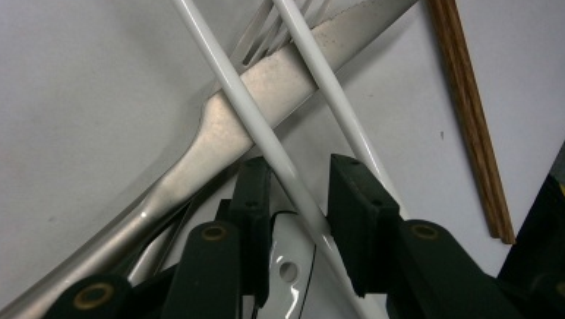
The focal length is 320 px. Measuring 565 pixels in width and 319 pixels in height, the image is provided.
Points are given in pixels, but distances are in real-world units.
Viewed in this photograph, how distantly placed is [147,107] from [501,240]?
155 mm

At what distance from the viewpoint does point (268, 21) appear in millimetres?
111

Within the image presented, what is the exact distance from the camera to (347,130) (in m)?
0.095

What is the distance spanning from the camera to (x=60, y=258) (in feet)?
0.306

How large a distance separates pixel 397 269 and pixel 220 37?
99 millimetres

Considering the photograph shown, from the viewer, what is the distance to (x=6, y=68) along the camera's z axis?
3.85 inches

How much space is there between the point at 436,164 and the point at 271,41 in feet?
0.283

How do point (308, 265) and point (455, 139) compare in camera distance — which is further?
point (455, 139)

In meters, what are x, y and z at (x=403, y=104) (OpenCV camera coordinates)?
(0.051, -0.024, 0.137)

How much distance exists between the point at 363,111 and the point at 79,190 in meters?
0.107

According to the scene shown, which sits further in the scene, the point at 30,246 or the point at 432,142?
the point at 432,142

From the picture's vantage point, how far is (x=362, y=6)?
0.115 m

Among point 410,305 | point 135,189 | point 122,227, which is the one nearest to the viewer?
point 410,305

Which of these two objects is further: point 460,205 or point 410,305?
point 460,205

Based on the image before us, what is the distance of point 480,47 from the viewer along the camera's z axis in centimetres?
15.5

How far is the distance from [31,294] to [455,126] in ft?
0.528

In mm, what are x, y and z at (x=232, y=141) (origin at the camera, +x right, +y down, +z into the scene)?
(-17, -6, 103)

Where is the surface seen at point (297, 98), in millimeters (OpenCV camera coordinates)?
(5, -21, 110)

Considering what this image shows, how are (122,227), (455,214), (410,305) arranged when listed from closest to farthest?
(410,305)
(122,227)
(455,214)

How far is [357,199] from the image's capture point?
0.074 meters

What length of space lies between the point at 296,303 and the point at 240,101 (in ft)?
0.215

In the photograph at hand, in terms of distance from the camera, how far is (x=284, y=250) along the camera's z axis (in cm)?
10.4

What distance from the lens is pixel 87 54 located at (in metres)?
0.105
